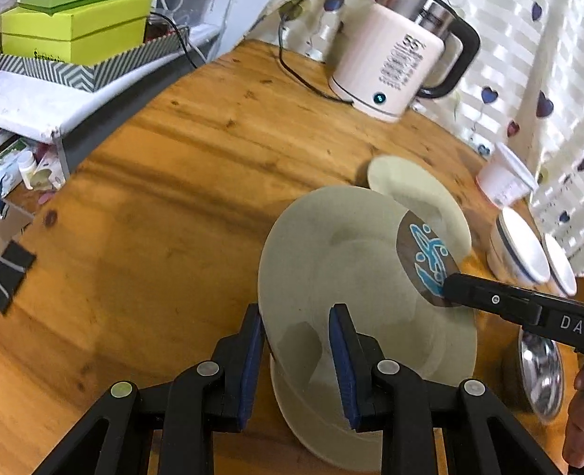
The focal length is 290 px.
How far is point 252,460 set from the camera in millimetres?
126

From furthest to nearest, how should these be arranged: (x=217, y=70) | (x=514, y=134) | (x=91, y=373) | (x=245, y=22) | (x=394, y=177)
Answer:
(x=514, y=134), (x=245, y=22), (x=217, y=70), (x=394, y=177), (x=91, y=373)

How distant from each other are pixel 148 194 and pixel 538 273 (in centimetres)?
41.1

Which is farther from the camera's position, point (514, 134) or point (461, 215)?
point (514, 134)

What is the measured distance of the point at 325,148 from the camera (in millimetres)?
320

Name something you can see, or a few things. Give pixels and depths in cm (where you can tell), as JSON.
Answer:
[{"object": "white cup", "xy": [508, 178], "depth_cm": 38.7}, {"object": "cream plate", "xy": [343, 254], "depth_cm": 15.8}, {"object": "steel bowl", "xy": [541, 376]}, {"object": "white kettle", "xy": [400, 51], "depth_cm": 34.1}, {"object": "wooden table", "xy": [155, 207], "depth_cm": 20.0}]

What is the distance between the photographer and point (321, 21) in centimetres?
45.6

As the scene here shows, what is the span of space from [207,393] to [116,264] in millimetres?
136

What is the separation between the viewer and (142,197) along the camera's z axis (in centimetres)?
20.0

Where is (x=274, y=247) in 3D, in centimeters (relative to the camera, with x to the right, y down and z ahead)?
(-0.8, 0.4, 13.0)

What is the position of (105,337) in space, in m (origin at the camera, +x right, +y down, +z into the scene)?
(-0.110, 0.059, 0.137)

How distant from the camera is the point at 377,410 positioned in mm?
63

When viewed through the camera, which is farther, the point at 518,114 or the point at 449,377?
the point at 518,114

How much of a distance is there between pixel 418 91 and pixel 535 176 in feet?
1.266

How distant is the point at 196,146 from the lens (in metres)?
0.251

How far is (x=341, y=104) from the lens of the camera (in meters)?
0.419

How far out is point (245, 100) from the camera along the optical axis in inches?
12.87

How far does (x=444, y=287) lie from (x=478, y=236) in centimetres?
24.5
